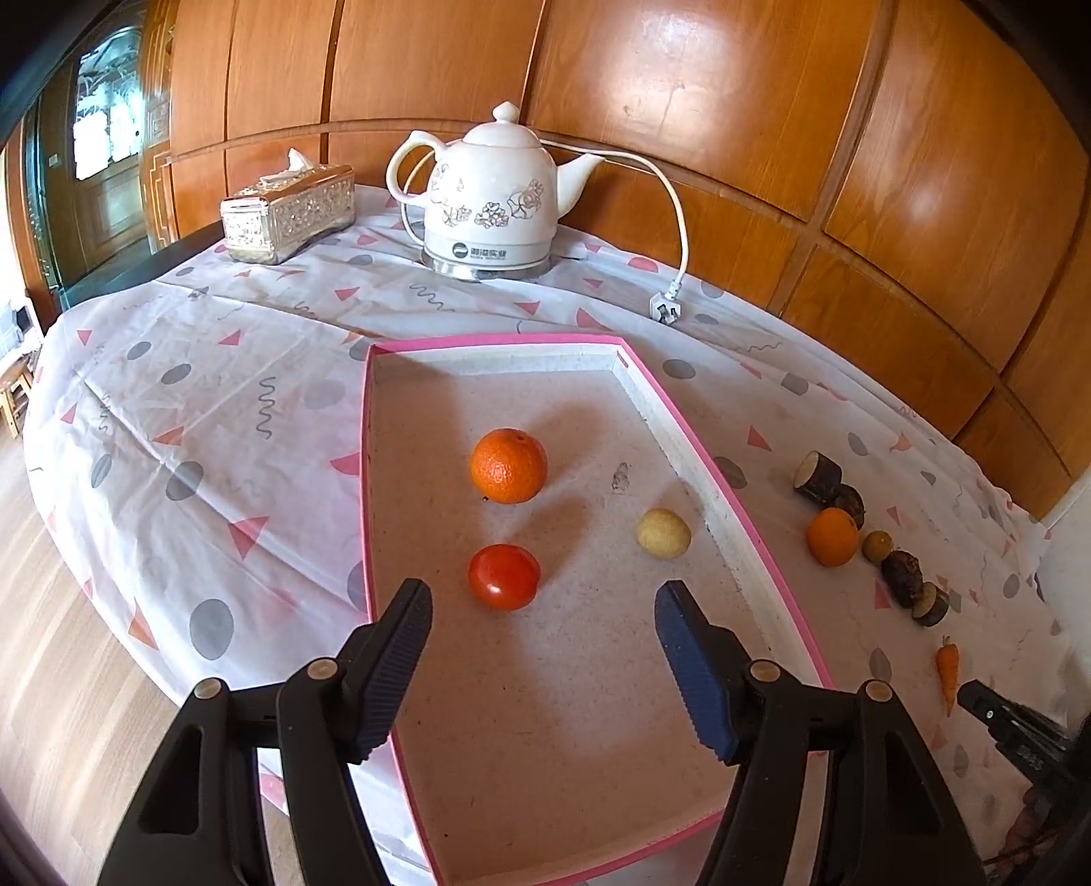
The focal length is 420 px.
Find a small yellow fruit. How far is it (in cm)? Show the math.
Location: (663, 533)
Opposite edges: (649, 553), (678, 515)
Size in pixels = sqrt((678 - 649)^2 + (553 - 515)^2) = 48 px
True size: about 2.4 cm
Distance = focal length * true size / size in pixels = 420 * 2.4 / 48 = 21.0 cm
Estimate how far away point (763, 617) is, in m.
0.189
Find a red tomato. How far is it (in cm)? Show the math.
Location: (503, 576)
Opposite edges: (467, 572), (539, 582)
Size in pixels = sqrt((539 - 467)^2 + (582 - 572)^2) = 73 px
True size: about 3.0 cm
Distance = focal length * true size / size in pixels = 420 * 3.0 / 73 = 17.3 cm
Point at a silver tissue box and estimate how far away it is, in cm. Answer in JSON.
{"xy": [290, 205], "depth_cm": 35.7}
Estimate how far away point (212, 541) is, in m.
0.167
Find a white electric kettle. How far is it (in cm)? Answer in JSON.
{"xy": [488, 198], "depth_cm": 33.3}
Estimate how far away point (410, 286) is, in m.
0.365
